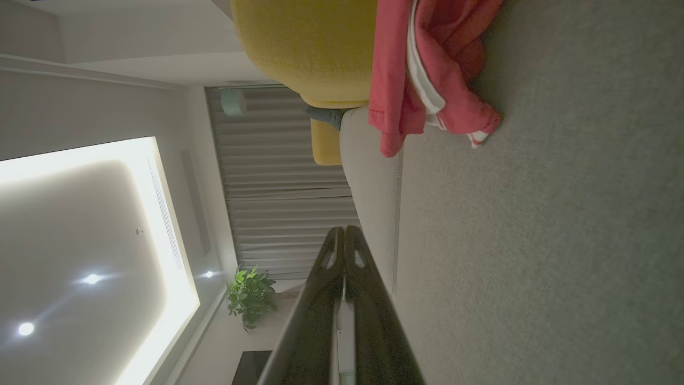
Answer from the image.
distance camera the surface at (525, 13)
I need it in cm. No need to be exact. Around 14 cm.
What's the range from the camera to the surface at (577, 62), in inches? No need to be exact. The depth is 5 in.
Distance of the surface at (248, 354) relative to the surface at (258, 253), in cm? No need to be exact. 168 cm
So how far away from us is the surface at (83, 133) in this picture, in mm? The camera is 2016 mm from the surface at (83, 133).
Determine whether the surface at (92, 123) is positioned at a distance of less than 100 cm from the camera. No
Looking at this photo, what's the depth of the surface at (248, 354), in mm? Its depth is about 3002 mm.
